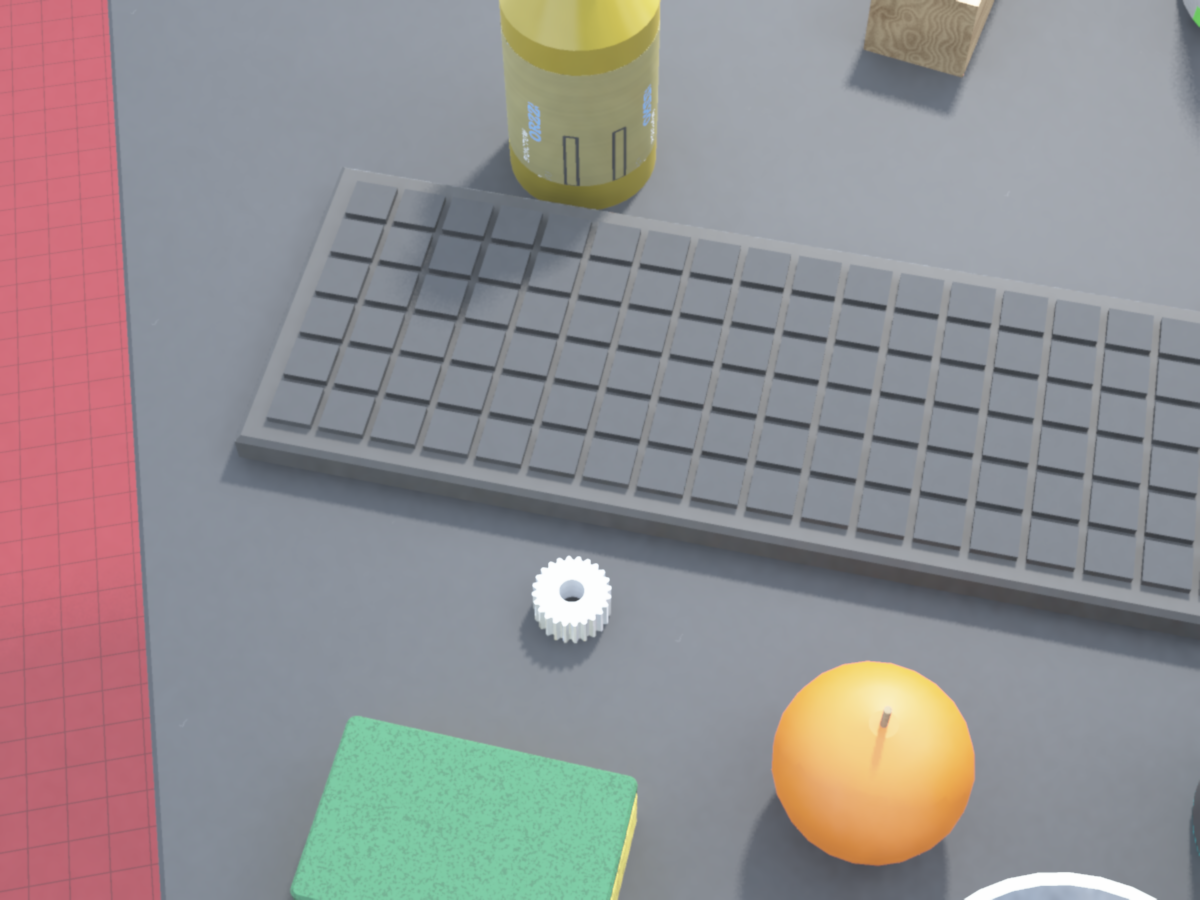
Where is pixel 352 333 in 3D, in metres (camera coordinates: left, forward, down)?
(0.089, 0.669, -0.042)

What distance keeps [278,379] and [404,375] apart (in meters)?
0.046

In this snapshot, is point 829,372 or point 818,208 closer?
point 829,372

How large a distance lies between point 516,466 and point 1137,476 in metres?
0.213

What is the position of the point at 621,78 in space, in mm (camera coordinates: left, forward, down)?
(-8, 666, -134)

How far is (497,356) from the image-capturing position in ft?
2.176

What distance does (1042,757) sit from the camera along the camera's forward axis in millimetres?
597

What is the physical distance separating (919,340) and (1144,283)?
10.0cm

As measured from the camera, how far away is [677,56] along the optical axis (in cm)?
76.6

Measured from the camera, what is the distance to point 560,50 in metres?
0.649

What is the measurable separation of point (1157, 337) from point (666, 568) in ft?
0.654

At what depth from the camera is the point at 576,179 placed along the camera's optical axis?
70.6 cm

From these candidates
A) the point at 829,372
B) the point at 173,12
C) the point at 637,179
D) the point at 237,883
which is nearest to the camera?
the point at 237,883

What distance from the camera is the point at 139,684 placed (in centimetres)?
165.2

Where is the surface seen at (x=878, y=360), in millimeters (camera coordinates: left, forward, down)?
(-100, 665, -32)

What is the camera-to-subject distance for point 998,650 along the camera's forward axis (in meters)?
0.618

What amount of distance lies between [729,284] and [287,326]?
0.163 meters

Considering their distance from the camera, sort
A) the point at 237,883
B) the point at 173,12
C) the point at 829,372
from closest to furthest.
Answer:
1. the point at 237,883
2. the point at 829,372
3. the point at 173,12

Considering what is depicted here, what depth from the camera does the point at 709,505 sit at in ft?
2.076

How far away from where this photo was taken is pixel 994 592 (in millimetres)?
621

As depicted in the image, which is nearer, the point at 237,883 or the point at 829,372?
the point at 237,883

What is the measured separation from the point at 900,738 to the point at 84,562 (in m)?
1.308
